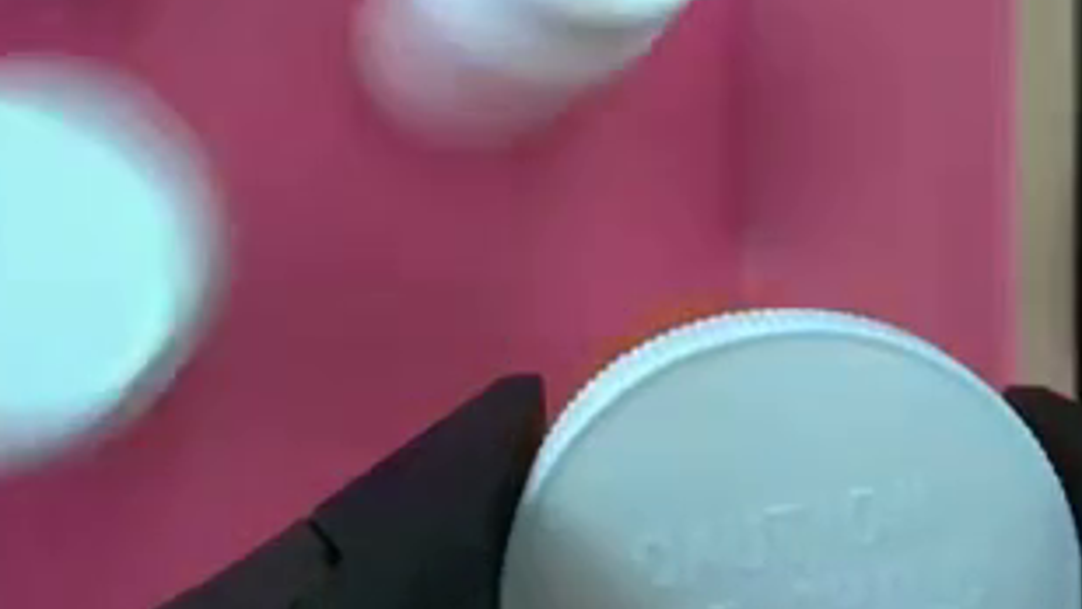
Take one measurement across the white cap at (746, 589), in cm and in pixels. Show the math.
True size ≈ 4.3 cm
Edges: (502, 589), (1080, 589)
Size in pixels = 1080 - 502 = 578 px
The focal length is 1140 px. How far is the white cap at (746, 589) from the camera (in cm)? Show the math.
Depth = focal length · true size / size in pixels = 1140 · 4.3 / 578 = 8.5 cm
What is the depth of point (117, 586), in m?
0.17
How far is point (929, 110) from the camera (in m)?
0.19
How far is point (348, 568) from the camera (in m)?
0.07
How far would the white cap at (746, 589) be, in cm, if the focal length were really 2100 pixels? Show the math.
Depth = focal length · true size / size in pixels = 2100 · 4.3 / 578 = 15.6 cm
